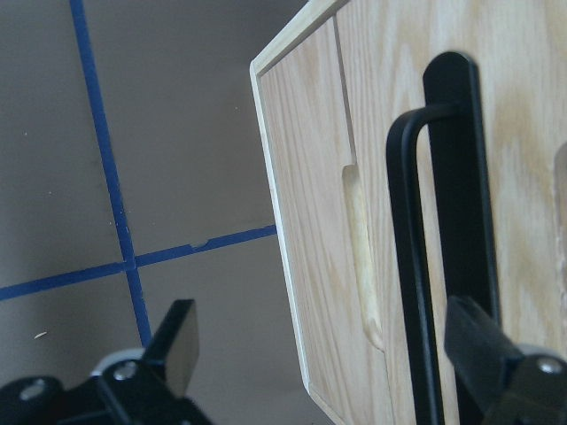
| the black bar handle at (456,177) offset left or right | 6 centimeters to the right |
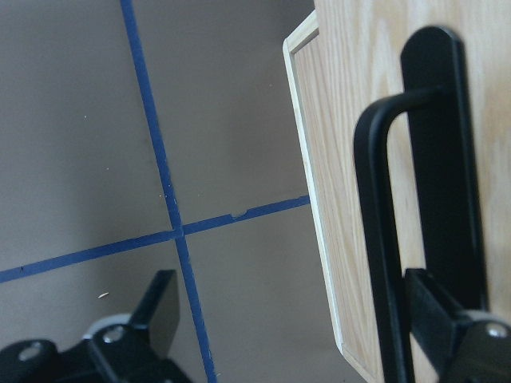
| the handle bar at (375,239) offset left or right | 3 centimeters to the right |
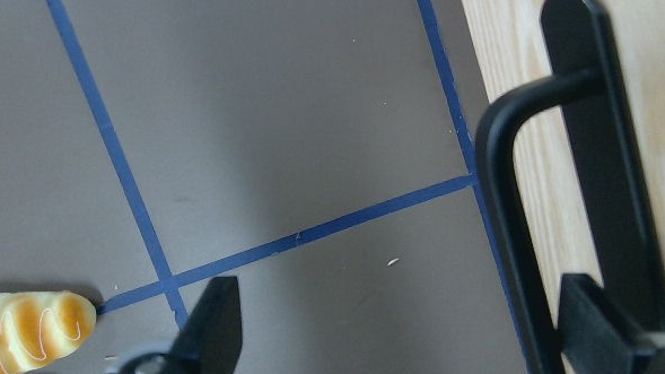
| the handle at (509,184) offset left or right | 3 centimeters to the right |
